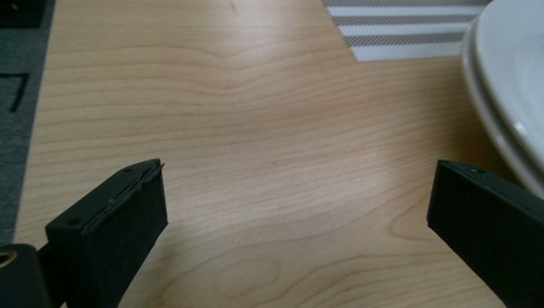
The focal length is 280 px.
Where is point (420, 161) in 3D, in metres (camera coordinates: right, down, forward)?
(0.079, 0.004, 0.149)

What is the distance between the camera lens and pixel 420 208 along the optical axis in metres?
0.134

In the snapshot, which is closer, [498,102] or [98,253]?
[98,253]

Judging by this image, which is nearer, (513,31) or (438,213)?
(438,213)

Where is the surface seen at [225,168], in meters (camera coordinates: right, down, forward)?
(-0.022, 0.007, 0.128)

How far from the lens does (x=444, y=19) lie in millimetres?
227

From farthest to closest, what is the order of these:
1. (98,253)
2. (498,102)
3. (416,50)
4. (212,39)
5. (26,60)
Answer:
(26,60)
(416,50)
(212,39)
(498,102)
(98,253)

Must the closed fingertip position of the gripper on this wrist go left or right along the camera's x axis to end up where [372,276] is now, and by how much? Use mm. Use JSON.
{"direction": "right", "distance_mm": 32}

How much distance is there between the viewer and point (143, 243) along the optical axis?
0.249 ft

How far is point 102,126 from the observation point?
0.129 m

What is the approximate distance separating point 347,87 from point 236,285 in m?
0.124

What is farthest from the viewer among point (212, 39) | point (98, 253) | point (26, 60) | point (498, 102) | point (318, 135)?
point (26, 60)

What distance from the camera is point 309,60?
174 mm

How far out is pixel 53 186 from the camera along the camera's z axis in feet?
0.367

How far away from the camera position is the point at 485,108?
0.394 feet

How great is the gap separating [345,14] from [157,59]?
0.459 ft

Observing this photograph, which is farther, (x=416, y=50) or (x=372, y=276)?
(x=416, y=50)

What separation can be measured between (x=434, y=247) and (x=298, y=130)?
0.083 meters

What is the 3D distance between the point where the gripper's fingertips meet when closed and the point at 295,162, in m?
0.023

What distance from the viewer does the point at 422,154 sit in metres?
0.151

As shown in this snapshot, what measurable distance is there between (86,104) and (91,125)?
13 millimetres

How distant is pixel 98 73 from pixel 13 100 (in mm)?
1067

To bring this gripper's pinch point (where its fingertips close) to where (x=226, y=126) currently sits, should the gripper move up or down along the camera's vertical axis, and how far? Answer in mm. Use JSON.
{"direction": "up", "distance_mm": 21}

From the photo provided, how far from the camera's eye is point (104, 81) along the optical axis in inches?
5.59

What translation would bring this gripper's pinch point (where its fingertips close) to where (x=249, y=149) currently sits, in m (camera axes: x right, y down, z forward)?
(-0.021, -0.010, 0.022)

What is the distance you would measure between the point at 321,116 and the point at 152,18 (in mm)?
121

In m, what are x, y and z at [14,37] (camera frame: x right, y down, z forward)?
(-0.939, -0.425, 1.012)
